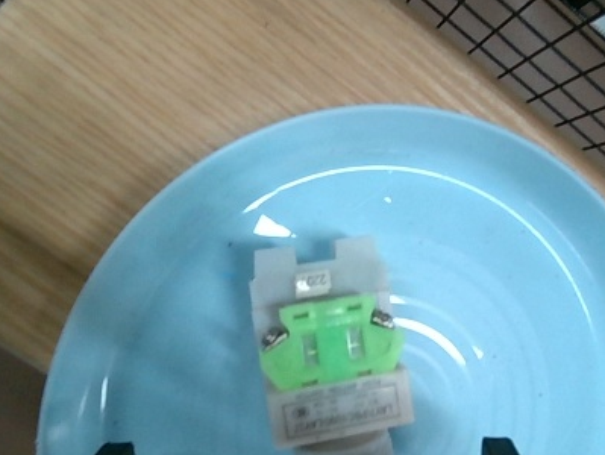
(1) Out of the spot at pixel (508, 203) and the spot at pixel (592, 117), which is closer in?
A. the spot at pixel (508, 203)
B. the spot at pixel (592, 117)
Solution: A
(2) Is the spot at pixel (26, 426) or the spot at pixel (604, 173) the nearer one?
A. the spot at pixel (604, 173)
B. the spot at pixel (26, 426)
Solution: A
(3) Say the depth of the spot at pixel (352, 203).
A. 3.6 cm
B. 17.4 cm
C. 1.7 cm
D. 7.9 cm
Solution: B
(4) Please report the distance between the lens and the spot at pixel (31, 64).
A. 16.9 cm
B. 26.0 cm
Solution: A
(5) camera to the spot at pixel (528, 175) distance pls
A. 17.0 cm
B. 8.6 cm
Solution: A
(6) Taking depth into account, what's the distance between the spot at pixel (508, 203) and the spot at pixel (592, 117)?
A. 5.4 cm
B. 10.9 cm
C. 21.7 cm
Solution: C
